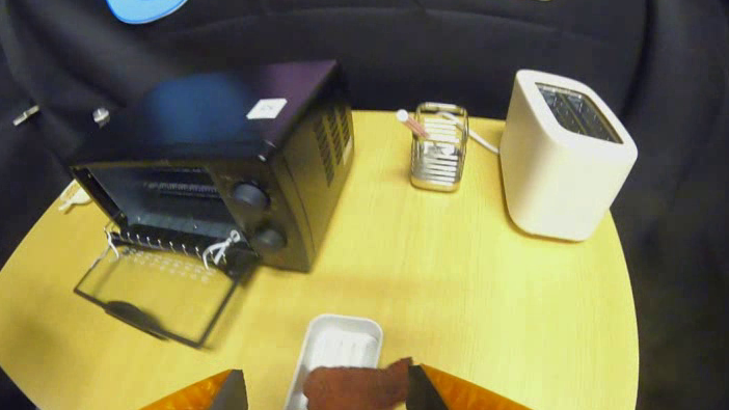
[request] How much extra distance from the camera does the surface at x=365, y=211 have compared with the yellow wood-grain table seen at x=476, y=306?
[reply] 12.0 centimeters
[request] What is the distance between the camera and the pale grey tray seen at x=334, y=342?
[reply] 29.7 centimeters
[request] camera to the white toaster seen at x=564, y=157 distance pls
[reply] 30.1 centimeters
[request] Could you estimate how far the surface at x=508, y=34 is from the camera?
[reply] 58.2 centimeters
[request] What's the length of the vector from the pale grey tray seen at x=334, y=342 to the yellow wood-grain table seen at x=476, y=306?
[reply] 15.7 centimeters
